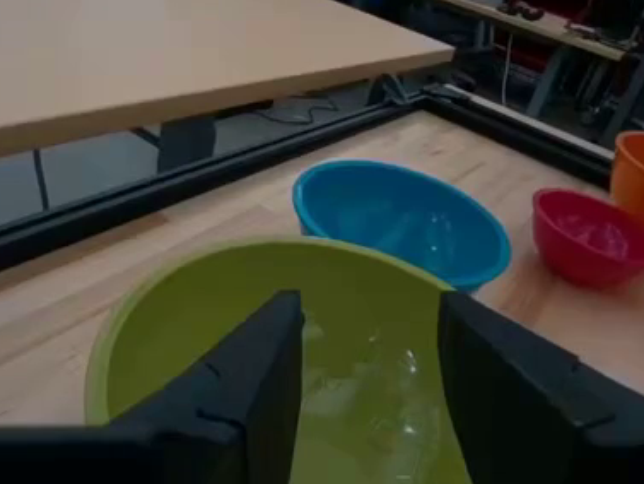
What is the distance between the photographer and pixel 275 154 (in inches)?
21.33

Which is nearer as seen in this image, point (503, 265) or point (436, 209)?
point (503, 265)

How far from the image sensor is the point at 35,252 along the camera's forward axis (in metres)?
0.358

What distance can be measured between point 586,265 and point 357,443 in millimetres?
277

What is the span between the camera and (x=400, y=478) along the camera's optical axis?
277 mm

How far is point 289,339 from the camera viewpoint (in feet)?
0.279

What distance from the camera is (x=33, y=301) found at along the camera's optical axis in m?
0.326

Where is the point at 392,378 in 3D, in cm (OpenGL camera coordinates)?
(3.8, -7.3, -29.7)

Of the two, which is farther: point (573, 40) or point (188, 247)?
point (573, 40)

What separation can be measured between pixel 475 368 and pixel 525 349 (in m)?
0.010

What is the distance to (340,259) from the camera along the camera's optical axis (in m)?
0.294

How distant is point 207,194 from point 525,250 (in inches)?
11.60

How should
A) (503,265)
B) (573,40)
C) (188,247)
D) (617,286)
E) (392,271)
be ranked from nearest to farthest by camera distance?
(392,271) → (503,265) → (188,247) → (617,286) → (573,40)

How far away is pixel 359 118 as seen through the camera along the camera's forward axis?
0.671 m

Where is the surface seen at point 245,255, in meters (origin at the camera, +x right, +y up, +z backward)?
(-0.037, -0.007, -0.272)

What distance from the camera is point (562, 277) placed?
19.21 inches

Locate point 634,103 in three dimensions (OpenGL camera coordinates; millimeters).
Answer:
(1771, 783, -3055)

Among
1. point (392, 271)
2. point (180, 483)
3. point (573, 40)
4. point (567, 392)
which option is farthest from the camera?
point (573, 40)

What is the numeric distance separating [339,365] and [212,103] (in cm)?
36.4

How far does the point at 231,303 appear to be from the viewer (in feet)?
0.903

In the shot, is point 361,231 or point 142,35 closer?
point 361,231

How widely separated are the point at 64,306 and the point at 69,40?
37.8 centimetres

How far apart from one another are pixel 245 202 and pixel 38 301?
0.625 ft
